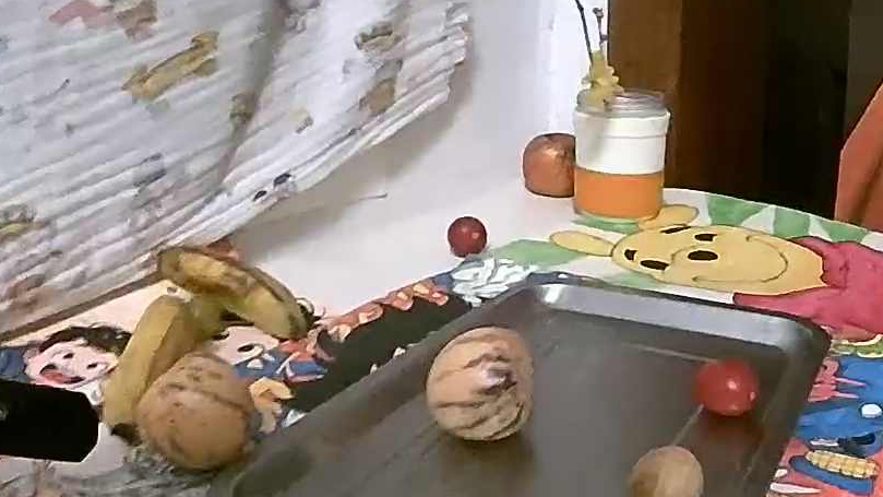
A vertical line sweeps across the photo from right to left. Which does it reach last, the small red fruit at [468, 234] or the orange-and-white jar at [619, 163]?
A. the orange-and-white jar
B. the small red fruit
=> B
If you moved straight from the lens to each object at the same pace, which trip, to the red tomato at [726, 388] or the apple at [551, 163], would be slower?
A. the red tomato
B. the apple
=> B
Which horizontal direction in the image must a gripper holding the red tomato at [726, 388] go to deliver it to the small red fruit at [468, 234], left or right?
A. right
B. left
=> B
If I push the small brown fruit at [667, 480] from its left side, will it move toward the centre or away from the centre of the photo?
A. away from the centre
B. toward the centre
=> A
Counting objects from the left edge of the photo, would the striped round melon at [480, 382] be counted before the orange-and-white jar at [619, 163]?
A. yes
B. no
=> A
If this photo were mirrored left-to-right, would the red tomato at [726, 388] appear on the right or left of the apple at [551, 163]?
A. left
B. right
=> A
